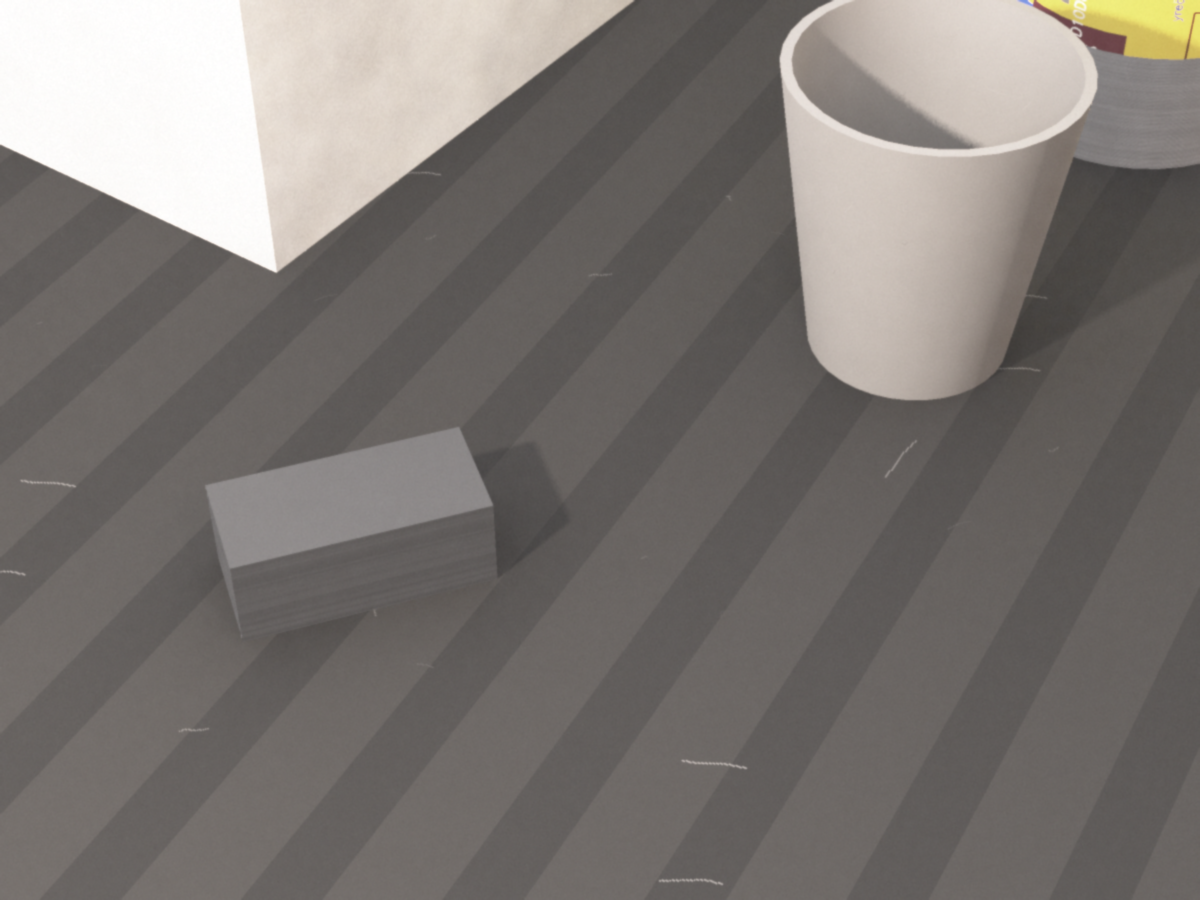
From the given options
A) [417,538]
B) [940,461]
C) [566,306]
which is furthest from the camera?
[566,306]

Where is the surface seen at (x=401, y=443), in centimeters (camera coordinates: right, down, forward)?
(-5.0, -0.2, 54.1)

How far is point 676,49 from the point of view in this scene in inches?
28.48

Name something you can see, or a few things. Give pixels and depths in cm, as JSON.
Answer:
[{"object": "cup", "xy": [926, 218], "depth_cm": 53.7}]

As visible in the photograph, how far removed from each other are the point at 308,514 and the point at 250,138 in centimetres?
13.6

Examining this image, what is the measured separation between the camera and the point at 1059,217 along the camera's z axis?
65.2cm

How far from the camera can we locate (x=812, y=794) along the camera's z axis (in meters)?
0.491

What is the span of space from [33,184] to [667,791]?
1.010 feet

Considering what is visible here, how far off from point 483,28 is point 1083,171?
194 millimetres

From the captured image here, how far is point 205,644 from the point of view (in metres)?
0.526

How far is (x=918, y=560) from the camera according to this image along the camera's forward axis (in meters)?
0.545

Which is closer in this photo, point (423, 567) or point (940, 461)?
point (423, 567)

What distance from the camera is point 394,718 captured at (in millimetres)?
508

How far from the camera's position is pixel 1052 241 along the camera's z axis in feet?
2.110

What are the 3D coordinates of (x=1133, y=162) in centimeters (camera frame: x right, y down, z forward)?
(16.7, -9.0, 66.9)

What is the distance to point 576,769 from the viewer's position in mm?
496

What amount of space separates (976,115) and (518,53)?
172mm

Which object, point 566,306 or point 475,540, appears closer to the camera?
point 475,540
